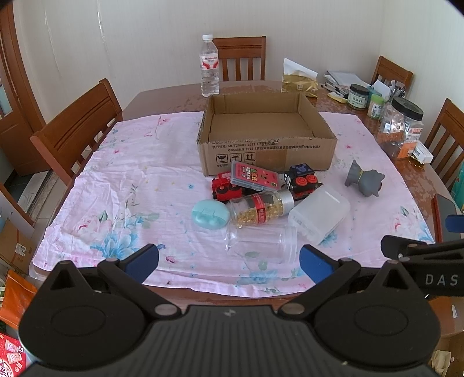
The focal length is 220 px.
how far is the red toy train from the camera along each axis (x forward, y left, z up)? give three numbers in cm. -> [35.3, 0.2, 1.2]
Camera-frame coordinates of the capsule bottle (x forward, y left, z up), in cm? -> [30.1, -4.1, -2.0]
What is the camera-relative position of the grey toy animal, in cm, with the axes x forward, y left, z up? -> [34.1, -24.9, 2.7]
